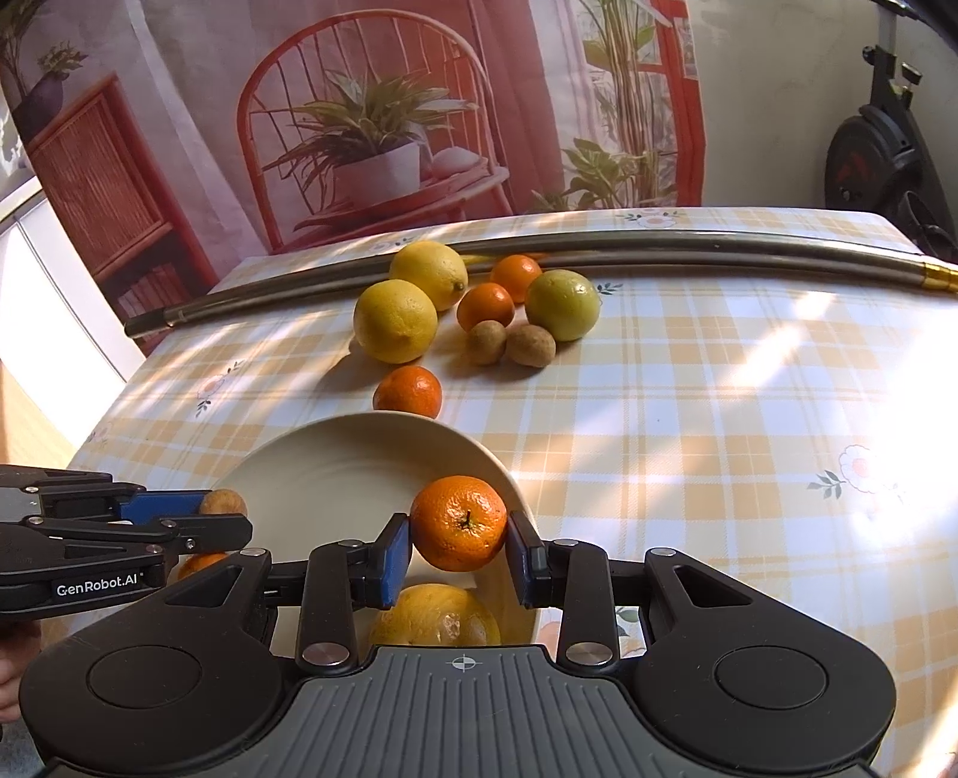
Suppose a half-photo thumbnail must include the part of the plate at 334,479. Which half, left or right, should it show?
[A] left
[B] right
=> A
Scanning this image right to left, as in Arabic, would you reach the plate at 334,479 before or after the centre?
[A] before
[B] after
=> B
